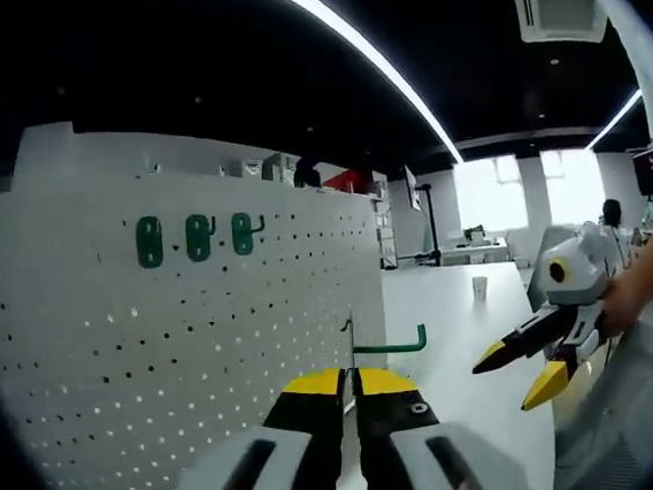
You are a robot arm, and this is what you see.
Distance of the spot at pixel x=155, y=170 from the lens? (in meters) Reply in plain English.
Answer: It's 1.700 meters away.
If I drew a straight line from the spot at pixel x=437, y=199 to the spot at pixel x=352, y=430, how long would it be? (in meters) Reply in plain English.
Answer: approx 5.667 meters
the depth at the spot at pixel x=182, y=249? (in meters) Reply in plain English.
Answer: Depth: 0.200 meters.
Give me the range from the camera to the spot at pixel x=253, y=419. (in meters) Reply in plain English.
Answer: Looks like 0.226 meters.
